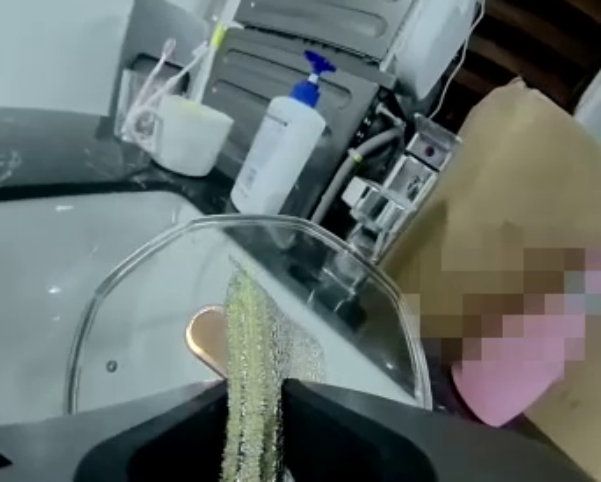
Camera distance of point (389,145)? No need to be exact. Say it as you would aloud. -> sixty-six centimetres
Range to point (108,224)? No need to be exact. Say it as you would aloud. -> twenty-four centimetres
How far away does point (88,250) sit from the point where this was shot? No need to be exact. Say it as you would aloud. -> twenty-two centimetres
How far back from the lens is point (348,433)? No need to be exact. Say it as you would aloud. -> seven centimetres
